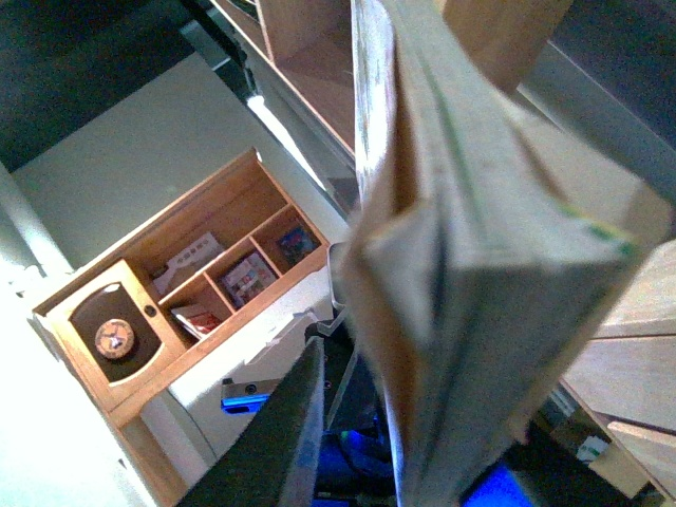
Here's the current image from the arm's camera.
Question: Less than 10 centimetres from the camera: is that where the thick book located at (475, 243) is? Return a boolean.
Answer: True

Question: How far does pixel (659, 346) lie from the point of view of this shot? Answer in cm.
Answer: 39.4 centimetres.

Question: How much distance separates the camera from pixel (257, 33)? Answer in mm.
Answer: 777 millimetres.

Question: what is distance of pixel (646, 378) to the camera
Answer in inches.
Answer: 17.6 inches.

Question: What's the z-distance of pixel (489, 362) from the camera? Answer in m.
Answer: 0.063 metres.

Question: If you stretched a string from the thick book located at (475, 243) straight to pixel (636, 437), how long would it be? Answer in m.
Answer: 0.683 metres.

